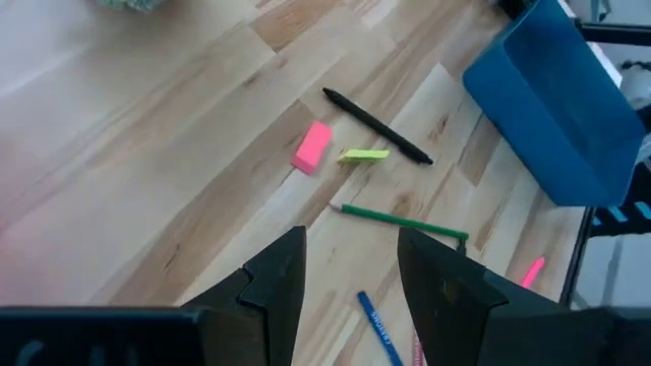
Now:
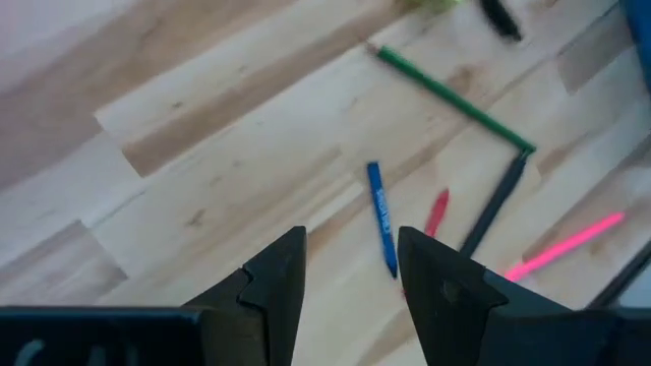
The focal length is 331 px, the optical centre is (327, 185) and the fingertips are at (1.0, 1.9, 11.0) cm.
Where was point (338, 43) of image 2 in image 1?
[311, 211]
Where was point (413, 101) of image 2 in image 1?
[374, 233]
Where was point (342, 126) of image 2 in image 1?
[330, 273]
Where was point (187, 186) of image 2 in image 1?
out of view
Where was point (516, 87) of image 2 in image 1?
[439, 195]
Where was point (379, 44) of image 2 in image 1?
[338, 202]
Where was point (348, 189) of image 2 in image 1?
[349, 321]
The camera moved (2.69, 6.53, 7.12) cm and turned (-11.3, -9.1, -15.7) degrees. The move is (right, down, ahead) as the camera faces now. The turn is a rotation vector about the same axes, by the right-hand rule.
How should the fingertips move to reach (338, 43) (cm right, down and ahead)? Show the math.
In image 1: (311, 211)
Lens distortion: small
Corrected for the turn = (311, 211) rotated by (11.3, 9.1, 15.7) degrees = (366, 148)
Disparity in y = 148 − 43 = 105 px
Pixels from centre = 148 − 185 = -37 px
Depth = (focal length × move down − pixels from centre × move ahead) ÷ disparity = (331 × 6.53 − (-37) × 7.12) ÷ 105 = (2161.43 − (-263.44)) ÷ 105 = 2424.87 ÷ 105 = 23.1 cm
Right of the camera = (x − centre x) × depth ÷ focal length = (338 − 327) × 23.1 ÷ 331 = 0.8 cm
Down from the camera = (y − centre y) × depth ÷ focal length = (43 − 185) × 23.1 ÷ 331 = -9.9 cm
Offset = (right, down, depth) − fingertips = (0.8, -9.9, 23.1) − (1.0, 1.9, 11.0) = (-0.2, -11.8, 12.1) cm
Between the fingers? no
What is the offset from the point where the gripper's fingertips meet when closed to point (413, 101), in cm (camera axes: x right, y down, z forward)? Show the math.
In image 1: (374, 233)
Lens distortion: small
Corrected for the turn = (374, 233) rotated by (11.3, 9.1, 15.7) degrees = (422, 187)
Disparity in y = 187 − 101 = 86 px
Pixels from centre = 187 − 185 = 2 px
Depth = (focal length × move down − pixels from centre × move ahead) ÷ disparity = (331 × 6.53 − 2 × 7.12) ÷ 86 = (2161.43 − 14.24) ÷ 86 = 2147.19 ÷ 86 = 25.0 cm
Right of the camera = (x − centre x) × depth ÷ focal length = (413 − 327) × 25.0 ÷ 331 = 6.5 cm
Down from the camera = (y − centre y) × depth ÷ focal length = (101 − 185) × 25.0 ÷ 331 = -6.3 cm
Offset = (right, down, depth) − fingertips = (6.5, -6.3, 25.0) − (1.0, 1.9, 11.0) = (5.5, -8.2, 14.0) cm
Between the fingers? no
